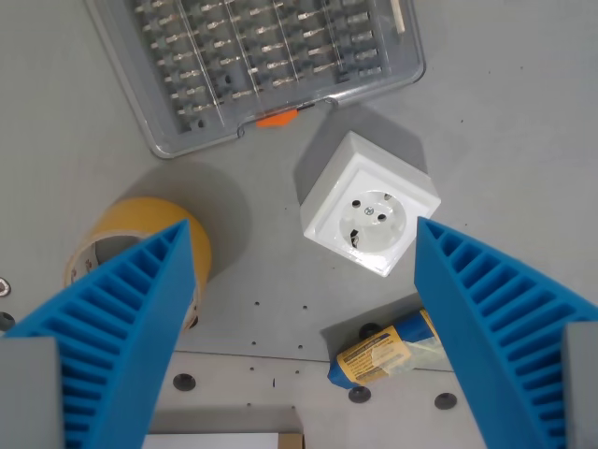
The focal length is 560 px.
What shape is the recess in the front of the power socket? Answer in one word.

Round

The grey tabletop located at (523, 122) to the white socket located at (371, 204), how far?

About 112mm.

I'd like the distance from the camera to the spot at pixel (418, 321).

About 405mm.

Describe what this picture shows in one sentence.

Two ribbed gripper fingers reach over a grey surface holding a power socket, a roll of tape, a clear case of small metal bits and a tube with a label.

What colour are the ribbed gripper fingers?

The ribbed gripper fingers are blue.

